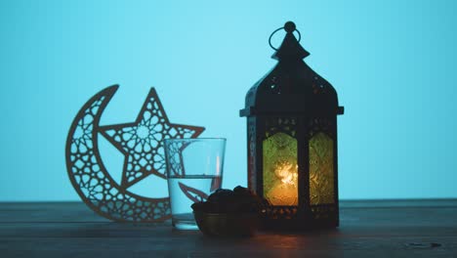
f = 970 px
Q1. Work out how far the lantern at (293, 141) is from the drinking glass at (192, 175). Tell me briefly.
A1. roughly 123 mm

Q2. the depth at the lantern at (293, 141)? Tell me briefly.
A2. I'd say 1125 mm.

Q3. What's the camera depth reading for the drinking glass at (192, 175)? Tell me briefly.
A3. Roughly 1114 mm from the viewpoint.

Q4. Range to the pile of dates at (232, 201)? Tell me briefly.
A4. Maybe 1043 mm.

Q5. Tell me the distance between the pile of dates at (232, 201) and the brass bowl at (227, 224). Tell me briefly.
A5. About 25 mm apart.

